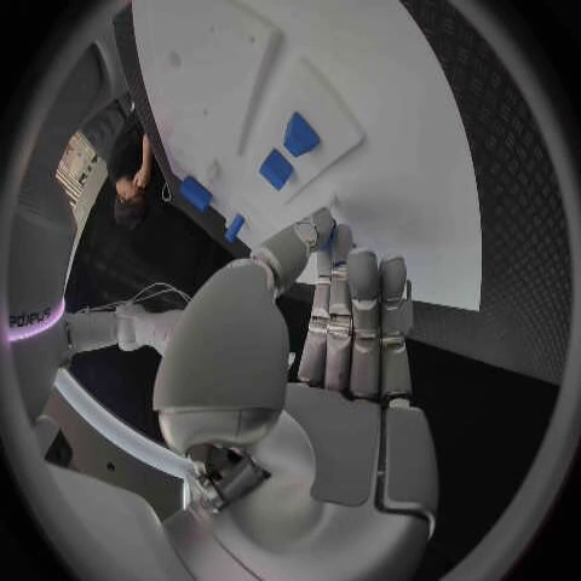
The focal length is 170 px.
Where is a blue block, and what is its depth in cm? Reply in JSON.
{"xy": [275, 168], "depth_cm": 11.1}
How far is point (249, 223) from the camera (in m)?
0.275
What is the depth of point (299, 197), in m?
0.160
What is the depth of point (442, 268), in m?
0.110
